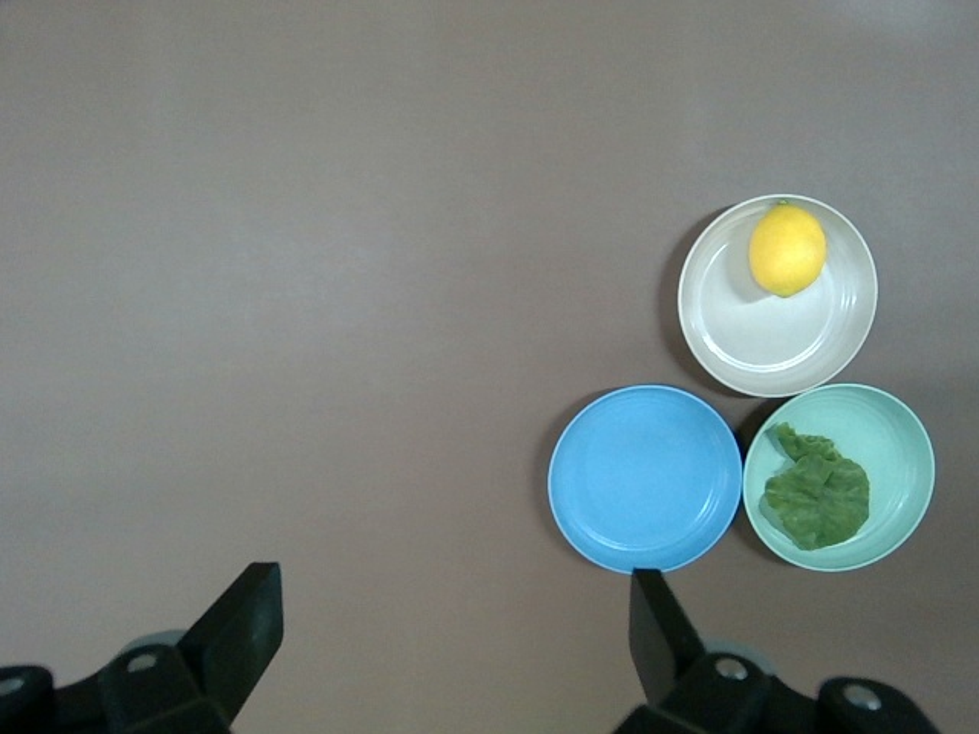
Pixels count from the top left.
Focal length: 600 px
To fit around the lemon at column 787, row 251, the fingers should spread 2.9 inches.
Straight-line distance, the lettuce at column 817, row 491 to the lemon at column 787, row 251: 9.8 inches.
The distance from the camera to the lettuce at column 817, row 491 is 23.6 inches.
